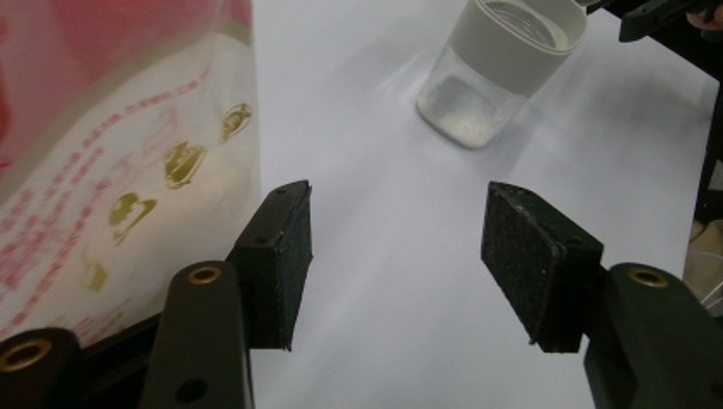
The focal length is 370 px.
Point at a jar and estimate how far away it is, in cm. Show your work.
Pixel: (495, 72)
Edge pixels: (456, 25), (536, 91)
Size in the image = √((536 - 456)² + (91 - 25)²) = 104 px
True size ≈ 6.8 cm
Depth = focal length × true size / size in the image = 370 × 6.8 / 104 = 24.2 cm
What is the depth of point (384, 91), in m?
0.312
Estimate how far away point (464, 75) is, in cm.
25.3
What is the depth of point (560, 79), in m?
0.378
